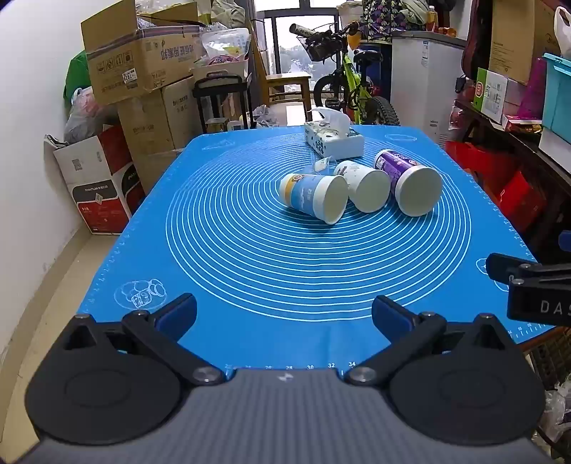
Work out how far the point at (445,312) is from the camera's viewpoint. 24.5 centimetres
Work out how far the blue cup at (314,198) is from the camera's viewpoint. 34.7 centimetres
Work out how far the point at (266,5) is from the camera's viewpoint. 218.3 centimetres
